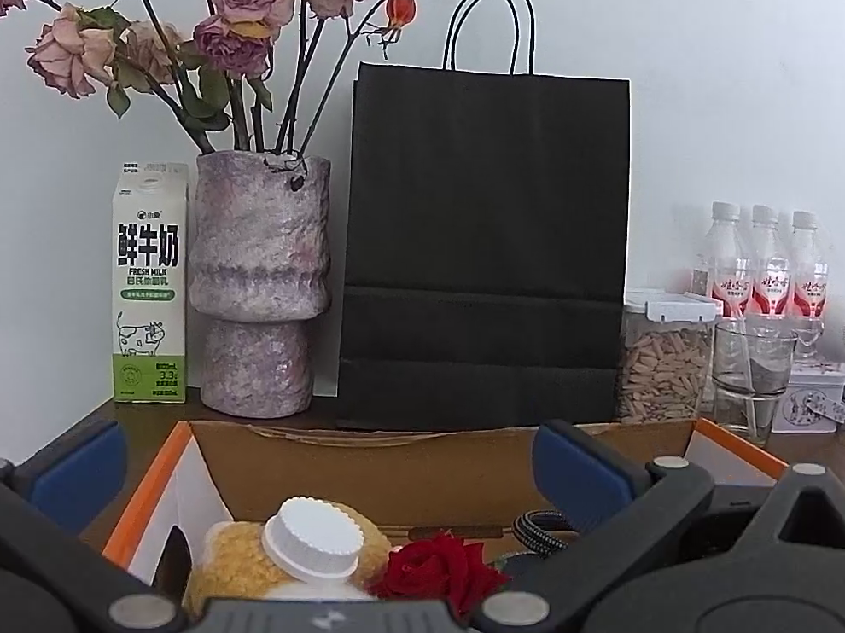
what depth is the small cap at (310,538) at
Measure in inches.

It's about 9.1 inches away.

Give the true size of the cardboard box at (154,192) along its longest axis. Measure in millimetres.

Around 232 millimetres long.

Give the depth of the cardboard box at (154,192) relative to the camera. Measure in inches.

The depth is 23.1 inches.

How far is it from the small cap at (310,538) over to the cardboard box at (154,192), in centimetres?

Just about 42.7 centimetres.

